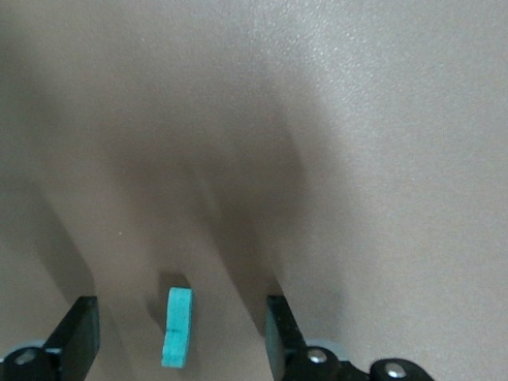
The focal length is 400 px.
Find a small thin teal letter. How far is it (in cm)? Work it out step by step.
Position in the image: (178, 326)
Opposite edges: (173, 368), (182, 287)
Span in pixels = √((182 − 173)² + (368 − 287)²) = 81 px
Actual span ≈ 2.9 cm
Distance = focal length × actual span ÷ span in pixels = 400 × 2.9 ÷ 81 = 14.3 cm
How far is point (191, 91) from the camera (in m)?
0.136
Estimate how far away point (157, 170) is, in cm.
14.3
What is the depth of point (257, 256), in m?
0.146
